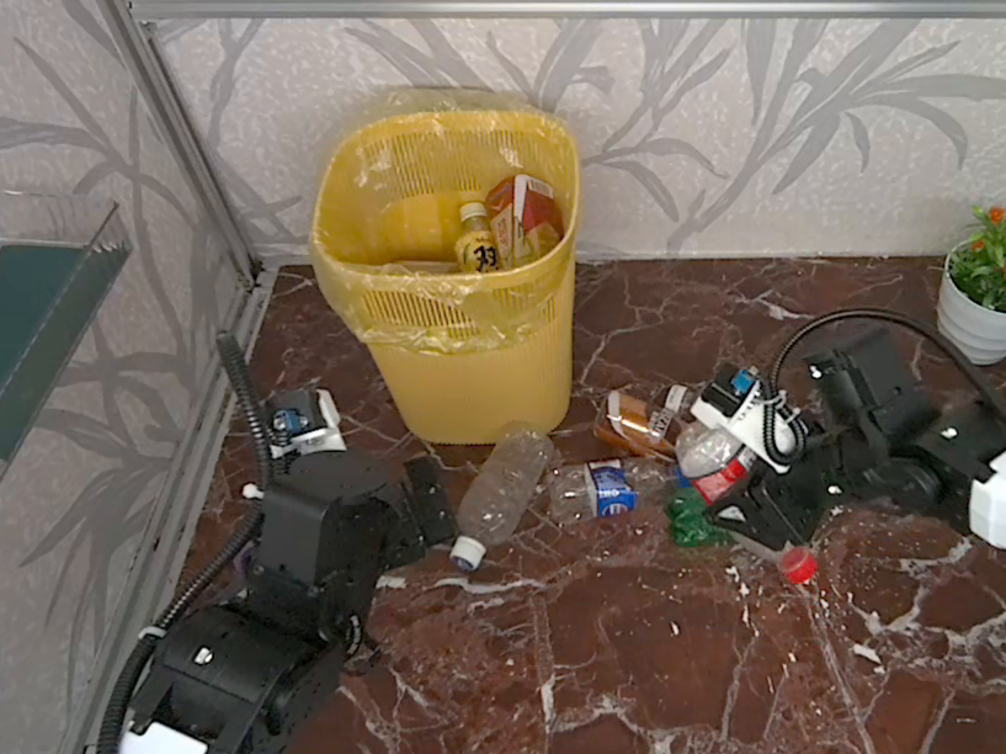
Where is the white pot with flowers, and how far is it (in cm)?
(997, 285), 105.2 cm
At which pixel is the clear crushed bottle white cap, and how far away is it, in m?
(505, 490), 0.951 m
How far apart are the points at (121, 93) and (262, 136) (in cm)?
16.1
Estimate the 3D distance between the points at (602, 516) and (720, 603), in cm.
15.2
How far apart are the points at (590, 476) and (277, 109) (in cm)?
58.1
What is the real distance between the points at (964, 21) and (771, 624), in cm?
69.1
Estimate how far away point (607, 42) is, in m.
1.024
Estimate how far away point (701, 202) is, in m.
1.204
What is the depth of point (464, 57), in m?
1.036
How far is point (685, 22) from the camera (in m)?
1.011
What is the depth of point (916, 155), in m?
1.153
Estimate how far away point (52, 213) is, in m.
0.883
